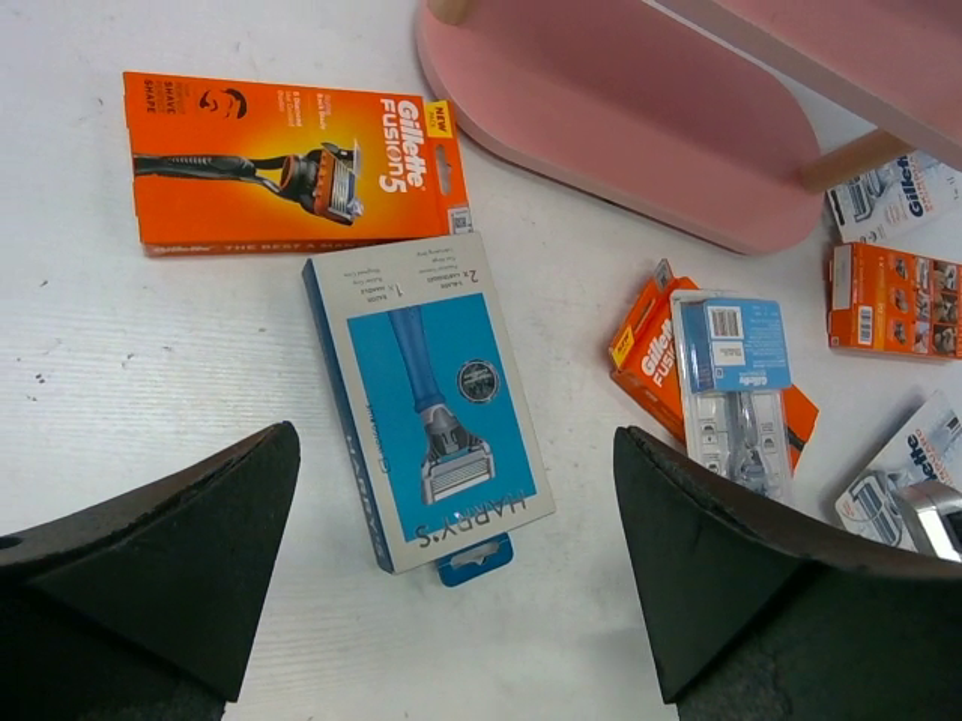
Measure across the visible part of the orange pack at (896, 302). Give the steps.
Real span: about 9.7 cm
Edges: (891, 352), (901, 253)
Apparent span = sqrt((901 - 891)^2 + (352 - 253)^2) = 100 px
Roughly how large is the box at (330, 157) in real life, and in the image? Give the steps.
Real span: about 19.4 cm
Edges: (134, 164), (459, 154)
Apparent span = sqrt((459 - 134)^2 + (164 - 154)^2) = 325 px
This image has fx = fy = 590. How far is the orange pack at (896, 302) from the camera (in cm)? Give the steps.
Depth = focal length * real span / apparent span = 590 * 9.7 / 100 = 57.2 cm
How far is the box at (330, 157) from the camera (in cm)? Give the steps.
Depth = focal length * real span / apparent span = 590 * 19.4 / 325 = 35.2 cm
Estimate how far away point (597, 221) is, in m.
0.468
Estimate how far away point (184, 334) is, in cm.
33.8
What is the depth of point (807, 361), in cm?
54.1
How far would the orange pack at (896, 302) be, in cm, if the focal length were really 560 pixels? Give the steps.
Depth = focal length * real span / apparent span = 560 * 9.7 / 100 = 54.3 cm
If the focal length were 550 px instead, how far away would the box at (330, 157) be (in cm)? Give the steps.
Depth = focal length * real span / apparent span = 550 * 19.4 / 325 = 32.8 cm
